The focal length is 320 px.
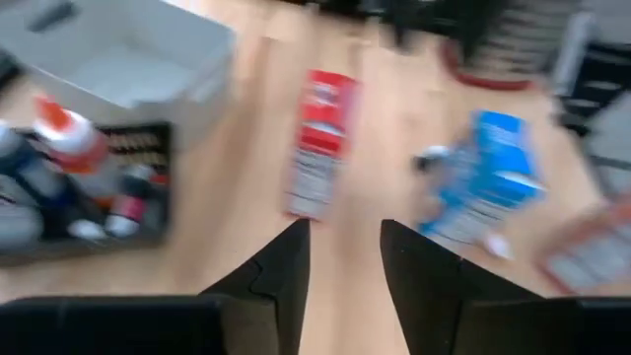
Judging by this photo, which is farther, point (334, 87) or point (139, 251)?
point (139, 251)

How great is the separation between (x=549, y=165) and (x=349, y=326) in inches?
14.00

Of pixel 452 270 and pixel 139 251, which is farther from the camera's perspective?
pixel 139 251

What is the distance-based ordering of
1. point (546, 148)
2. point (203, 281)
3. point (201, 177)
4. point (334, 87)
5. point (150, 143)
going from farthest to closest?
point (546, 148)
point (201, 177)
point (150, 143)
point (203, 281)
point (334, 87)

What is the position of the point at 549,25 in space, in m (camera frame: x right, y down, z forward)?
(0.322, -0.215, 0.438)

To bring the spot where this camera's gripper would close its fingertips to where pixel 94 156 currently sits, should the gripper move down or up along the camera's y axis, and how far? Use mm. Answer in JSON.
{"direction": "up", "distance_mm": 37}

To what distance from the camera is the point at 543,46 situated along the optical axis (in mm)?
467

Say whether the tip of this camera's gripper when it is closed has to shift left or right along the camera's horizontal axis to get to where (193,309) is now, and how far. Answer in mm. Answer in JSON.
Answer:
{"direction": "left", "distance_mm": 24}

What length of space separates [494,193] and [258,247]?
20.1cm

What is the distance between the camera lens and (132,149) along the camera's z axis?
29.8 cm

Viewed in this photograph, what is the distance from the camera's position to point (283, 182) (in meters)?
0.34

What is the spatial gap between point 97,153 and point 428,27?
54.9 cm

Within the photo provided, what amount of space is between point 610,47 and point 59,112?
851mm

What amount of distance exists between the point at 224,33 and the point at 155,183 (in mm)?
179

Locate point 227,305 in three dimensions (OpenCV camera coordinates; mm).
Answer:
(-10, 14, 36)

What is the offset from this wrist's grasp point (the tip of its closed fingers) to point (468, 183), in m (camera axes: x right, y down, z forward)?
(0.110, -0.016, 0.143)

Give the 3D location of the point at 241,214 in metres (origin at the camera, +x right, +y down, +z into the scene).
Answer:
(-0.075, 0.033, 0.311)

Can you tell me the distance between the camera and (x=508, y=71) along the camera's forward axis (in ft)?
1.62

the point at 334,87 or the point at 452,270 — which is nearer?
the point at 452,270

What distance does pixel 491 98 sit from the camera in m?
0.49

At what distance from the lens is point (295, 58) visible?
464mm

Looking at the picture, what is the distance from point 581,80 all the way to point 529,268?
1.585 ft

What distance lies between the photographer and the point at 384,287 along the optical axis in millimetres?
293

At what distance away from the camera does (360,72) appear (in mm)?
470

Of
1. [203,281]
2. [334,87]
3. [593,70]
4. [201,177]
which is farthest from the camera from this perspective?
[593,70]

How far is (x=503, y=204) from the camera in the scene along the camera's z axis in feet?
0.78

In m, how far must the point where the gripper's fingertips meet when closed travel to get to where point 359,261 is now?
0.20
